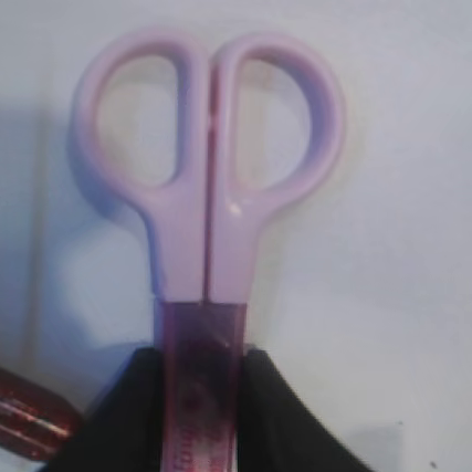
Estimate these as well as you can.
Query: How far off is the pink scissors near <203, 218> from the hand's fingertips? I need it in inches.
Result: The pink scissors near <203, 218> is 1.6 inches away.
